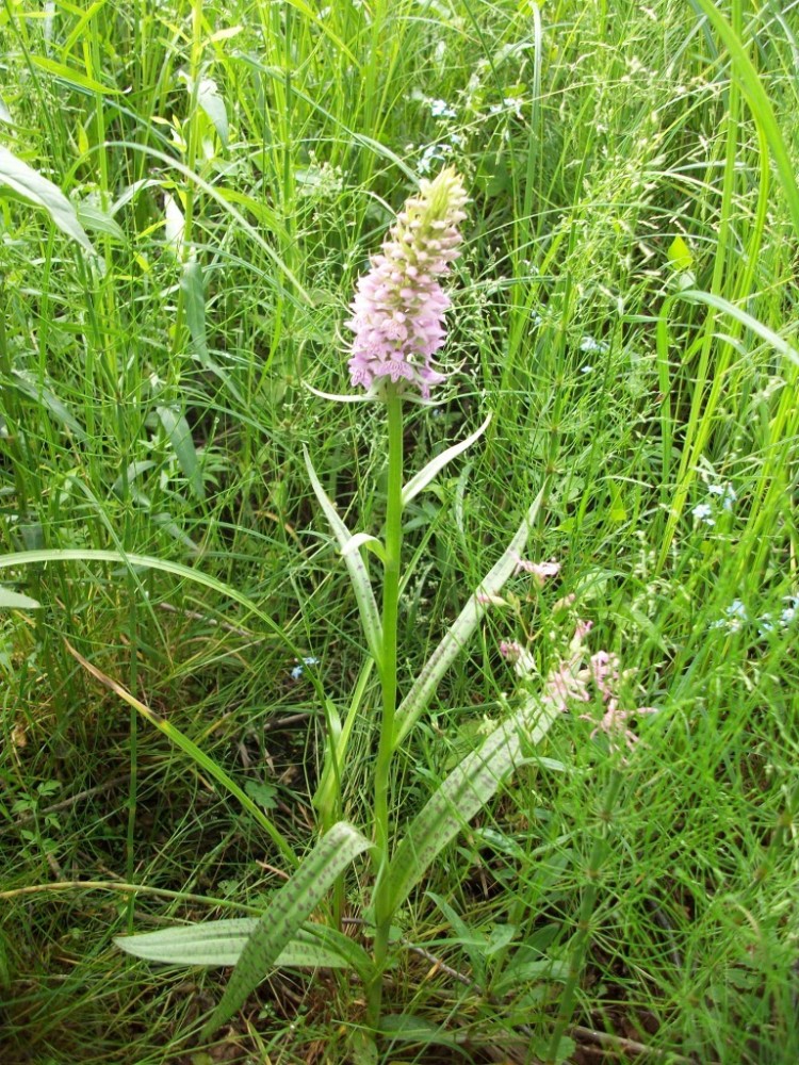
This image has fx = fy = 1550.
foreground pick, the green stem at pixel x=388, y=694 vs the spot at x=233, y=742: The green stem at pixel x=388, y=694
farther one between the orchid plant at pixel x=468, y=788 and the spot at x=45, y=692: The spot at x=45, y=692
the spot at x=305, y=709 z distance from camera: 92.2cm
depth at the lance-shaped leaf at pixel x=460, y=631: 77.2cm
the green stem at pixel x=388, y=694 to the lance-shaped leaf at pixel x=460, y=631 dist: 5.6cm
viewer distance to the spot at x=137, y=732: 88.5cm
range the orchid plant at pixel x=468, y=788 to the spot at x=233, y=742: 21.0cm
